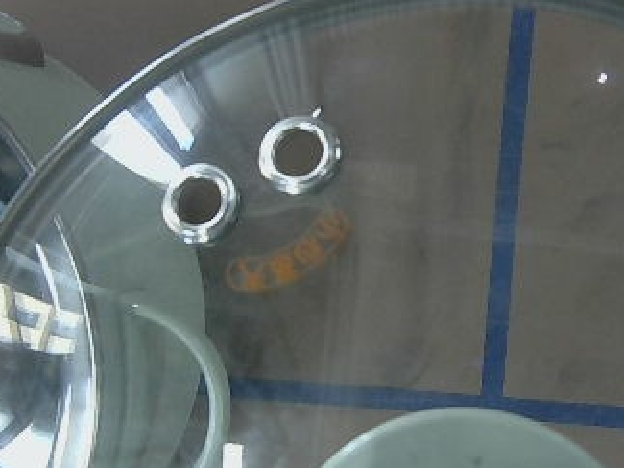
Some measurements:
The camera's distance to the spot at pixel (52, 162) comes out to 8.2 in.
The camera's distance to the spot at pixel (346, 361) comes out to 13.9 in.
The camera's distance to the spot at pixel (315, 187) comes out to 11.3 in.
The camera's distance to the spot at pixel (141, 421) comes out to 10.2 in.
